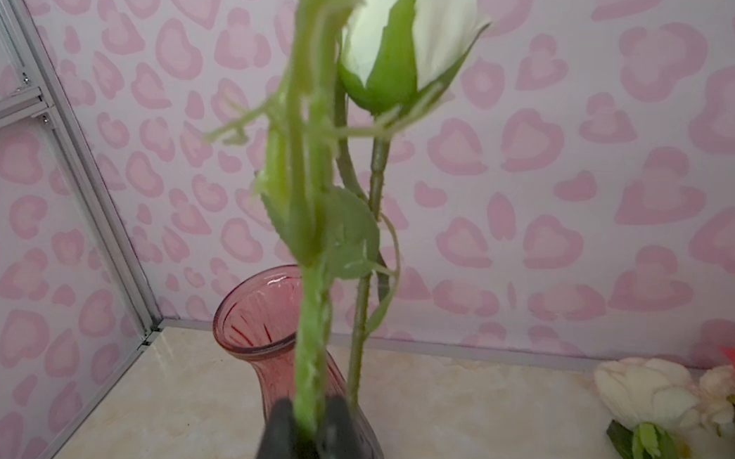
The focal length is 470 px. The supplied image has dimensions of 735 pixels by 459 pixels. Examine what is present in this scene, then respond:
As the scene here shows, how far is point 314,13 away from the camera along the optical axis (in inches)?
2.73

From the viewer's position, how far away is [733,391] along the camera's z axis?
1.488 ft

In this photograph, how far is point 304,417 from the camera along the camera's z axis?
3.57 inches

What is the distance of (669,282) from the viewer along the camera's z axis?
0.520 metres

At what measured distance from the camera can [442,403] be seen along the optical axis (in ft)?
1.832

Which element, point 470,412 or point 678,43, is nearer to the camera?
point 678,43

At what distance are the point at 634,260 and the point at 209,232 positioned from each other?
527 mm

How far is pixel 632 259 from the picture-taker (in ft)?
1.706

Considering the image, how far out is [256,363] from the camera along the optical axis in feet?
1.199

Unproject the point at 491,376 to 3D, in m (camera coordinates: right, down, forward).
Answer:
(0.132, 0.147, 0.575)

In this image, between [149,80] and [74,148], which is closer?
[149,80]

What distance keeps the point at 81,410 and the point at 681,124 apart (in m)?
0.844

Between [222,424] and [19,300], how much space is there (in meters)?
0.336

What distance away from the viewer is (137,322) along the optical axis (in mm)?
811

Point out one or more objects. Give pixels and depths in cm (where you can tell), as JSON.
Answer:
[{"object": "red-to-grey glass vase", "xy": [253, 308]}, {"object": "white rose", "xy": [423, 24], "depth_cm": 15.0}]

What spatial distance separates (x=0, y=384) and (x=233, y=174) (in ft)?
1.346

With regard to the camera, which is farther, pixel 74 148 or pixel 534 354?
pixel 74 148

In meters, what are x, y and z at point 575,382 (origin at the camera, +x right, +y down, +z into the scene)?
(0.209, 0.142, 0.549)
